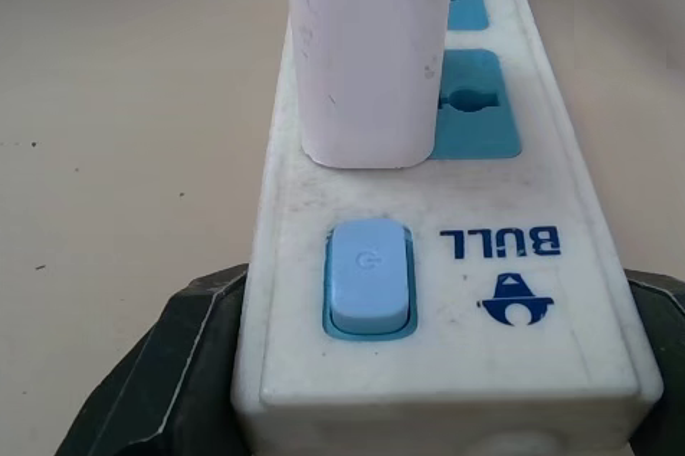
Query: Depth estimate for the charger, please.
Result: about 7.5 centimeters
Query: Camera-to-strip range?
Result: about 7.4 centimeters
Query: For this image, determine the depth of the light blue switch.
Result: about 7.7 centimeters
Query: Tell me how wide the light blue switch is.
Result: about 1.1 centimeters
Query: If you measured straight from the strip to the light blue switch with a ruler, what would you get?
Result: about 2.3 centimeters
